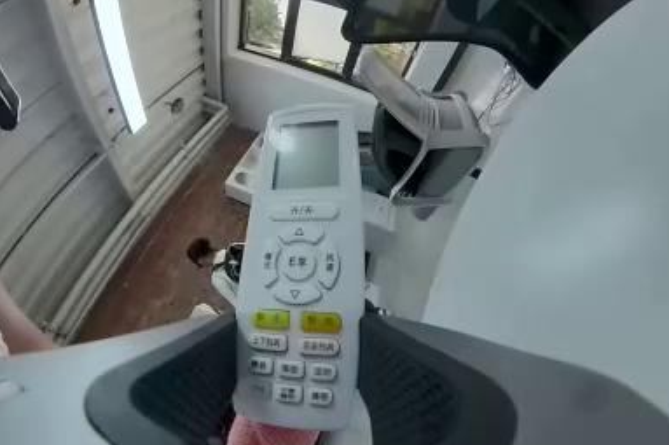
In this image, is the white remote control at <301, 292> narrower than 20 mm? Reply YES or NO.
NO

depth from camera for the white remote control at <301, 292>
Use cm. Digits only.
9.4

